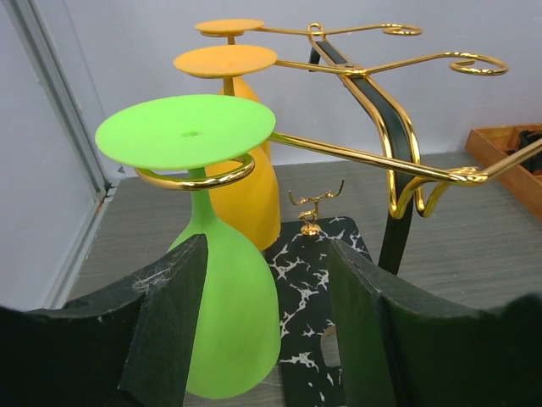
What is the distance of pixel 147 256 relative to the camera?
1.599ft

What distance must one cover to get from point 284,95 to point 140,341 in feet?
1.90

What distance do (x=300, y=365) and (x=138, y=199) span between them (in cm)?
41.2

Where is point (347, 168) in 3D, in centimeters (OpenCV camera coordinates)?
(14.9, -7.1, 64.8)

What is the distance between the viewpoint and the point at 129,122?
146mm

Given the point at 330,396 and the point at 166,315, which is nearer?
the point at 166,315

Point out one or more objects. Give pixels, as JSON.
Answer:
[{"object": "green glass", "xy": [229, 315]}]

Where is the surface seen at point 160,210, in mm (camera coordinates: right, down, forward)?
(-190, 10, 569)

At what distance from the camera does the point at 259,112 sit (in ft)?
0.50

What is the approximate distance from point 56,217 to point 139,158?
0.51 meters

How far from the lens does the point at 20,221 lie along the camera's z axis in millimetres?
449

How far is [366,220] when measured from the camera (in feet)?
1.74

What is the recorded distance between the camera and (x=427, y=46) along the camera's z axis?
0.57 meters

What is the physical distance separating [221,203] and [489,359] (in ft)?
0.79

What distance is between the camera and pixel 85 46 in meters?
0.52

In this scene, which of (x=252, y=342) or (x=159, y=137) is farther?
(x=252, y=342)

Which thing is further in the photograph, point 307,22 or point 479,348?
point 307,22

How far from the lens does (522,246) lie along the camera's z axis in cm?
47.4
